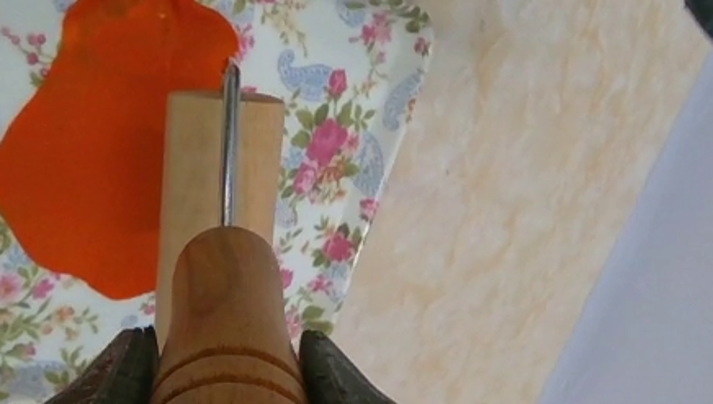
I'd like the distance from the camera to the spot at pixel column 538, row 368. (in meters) approx. 0.636 m
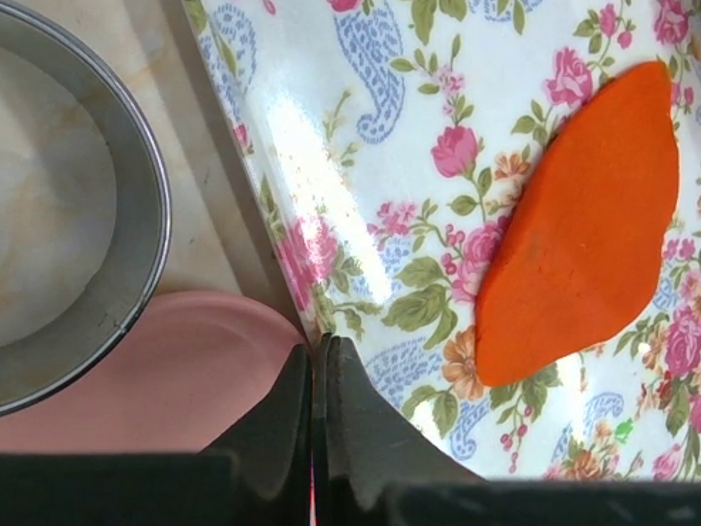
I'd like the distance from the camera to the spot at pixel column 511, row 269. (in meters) approx. 0.191 m
